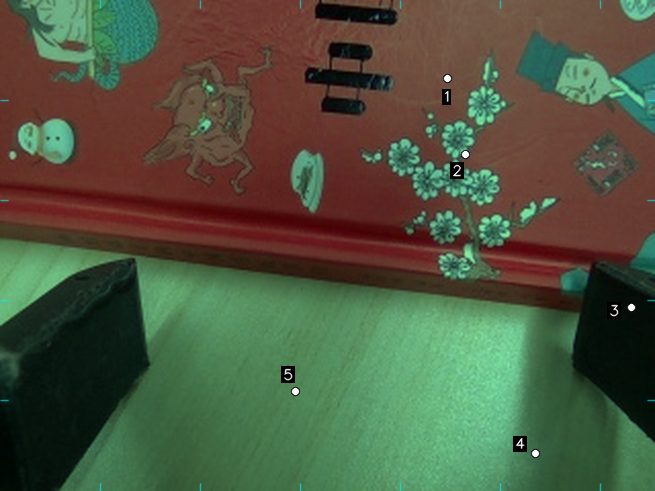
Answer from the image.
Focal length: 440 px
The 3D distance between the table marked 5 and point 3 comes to 62 millimetres.
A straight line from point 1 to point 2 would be 15 millimetres long.
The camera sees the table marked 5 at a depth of 91 millimetres.
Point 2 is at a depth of 87 millimetres.
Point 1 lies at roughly 87 millimetres from the camera.
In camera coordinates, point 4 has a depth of 86 millimetres.
